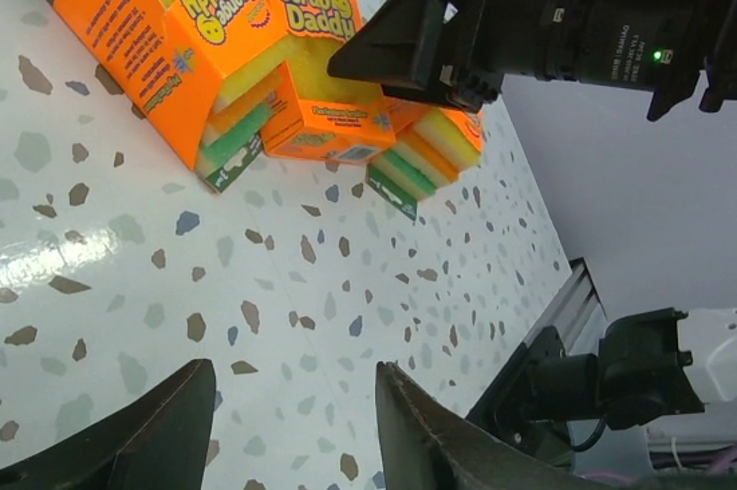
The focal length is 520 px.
1. you're the gripper. is the orange smiley-sponge pack located at (184,30) less than 30 centimeters from your fingertips? Answer yes or no.
yes
